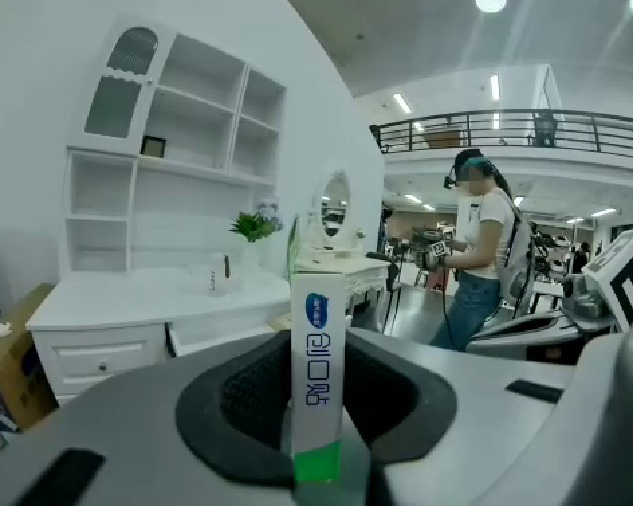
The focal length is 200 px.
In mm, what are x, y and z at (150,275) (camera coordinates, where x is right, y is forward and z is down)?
(-765, 778, 121)

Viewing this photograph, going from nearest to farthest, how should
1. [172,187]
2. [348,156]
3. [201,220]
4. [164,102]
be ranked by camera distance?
[164,102] → [172,187] → [201,220] → [348,156]

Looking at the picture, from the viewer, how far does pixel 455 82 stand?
3036mm

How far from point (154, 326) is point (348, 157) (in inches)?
82.78

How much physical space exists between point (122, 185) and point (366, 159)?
7.712 feet

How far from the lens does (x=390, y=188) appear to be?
516.2cm

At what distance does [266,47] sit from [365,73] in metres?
3.896

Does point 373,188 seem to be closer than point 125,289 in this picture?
No

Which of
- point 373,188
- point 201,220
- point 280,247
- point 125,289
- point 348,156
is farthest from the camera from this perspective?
point 373,188

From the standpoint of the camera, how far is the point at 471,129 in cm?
322.0

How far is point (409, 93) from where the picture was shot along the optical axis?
12.231 feet

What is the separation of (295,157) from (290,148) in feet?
0.283

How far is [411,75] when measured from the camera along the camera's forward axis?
129.81 inches

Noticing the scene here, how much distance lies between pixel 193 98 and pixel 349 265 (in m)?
1.573

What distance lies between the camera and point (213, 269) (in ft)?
2.274

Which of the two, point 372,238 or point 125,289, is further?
point 372,238

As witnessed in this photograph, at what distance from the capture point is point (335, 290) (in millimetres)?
96

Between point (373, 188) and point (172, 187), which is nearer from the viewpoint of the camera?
point (172, 187)

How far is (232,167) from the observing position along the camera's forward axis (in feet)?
3.694

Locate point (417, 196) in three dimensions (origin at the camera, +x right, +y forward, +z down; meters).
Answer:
(2.754, 5.055, -1.486)

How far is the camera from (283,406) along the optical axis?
0.092 m

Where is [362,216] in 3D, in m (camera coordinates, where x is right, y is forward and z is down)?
(0.555, 2.365, -0.429)

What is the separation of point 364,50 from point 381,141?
2.212 metres
